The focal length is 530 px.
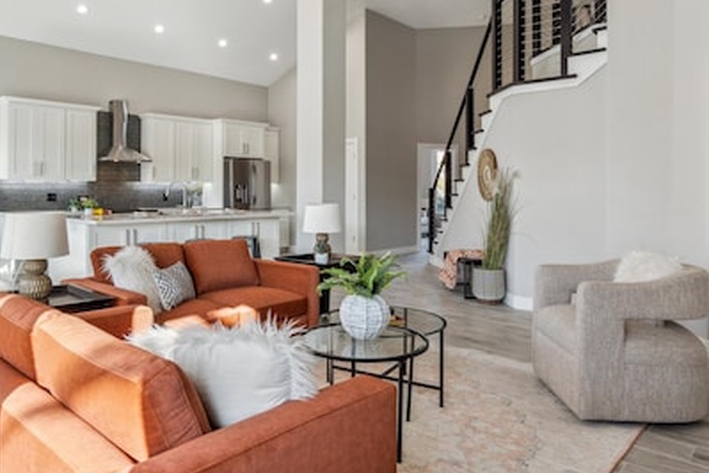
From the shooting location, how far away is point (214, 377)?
57.0 inches

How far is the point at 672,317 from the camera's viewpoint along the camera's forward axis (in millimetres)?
2982

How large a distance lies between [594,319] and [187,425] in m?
2.36

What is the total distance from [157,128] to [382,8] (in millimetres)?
4400

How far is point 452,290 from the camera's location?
6605 millimetres

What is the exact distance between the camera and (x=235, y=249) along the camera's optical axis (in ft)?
14.2

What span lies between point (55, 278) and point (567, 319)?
19.1ft

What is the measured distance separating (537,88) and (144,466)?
5266 millimetres

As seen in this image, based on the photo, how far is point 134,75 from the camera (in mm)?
8252

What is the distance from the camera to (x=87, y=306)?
9.77ft

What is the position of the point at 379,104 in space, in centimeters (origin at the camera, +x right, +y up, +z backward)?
(42, 241, -948)

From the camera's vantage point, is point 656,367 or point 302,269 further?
point 302,269

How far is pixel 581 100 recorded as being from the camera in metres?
5.12

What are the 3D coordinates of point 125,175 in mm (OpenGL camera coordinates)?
(-3752, 1004, -8255)

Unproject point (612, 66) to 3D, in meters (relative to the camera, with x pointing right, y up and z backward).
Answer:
(2.11, 1.42, -4.48)

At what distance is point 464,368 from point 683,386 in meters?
1.28

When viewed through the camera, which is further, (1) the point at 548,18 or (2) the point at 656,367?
(1) the point at 548,18

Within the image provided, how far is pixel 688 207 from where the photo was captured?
13.6 ft

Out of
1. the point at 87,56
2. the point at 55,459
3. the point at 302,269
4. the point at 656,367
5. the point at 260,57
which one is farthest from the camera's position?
the point at 260,57

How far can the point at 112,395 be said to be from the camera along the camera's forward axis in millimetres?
1245

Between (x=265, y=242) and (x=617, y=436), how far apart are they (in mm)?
6144

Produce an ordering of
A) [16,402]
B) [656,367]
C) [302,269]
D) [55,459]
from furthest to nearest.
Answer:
[302,269] > [656,367] > [16,402] > [55,459]

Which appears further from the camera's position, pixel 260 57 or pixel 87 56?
pixel 260 57
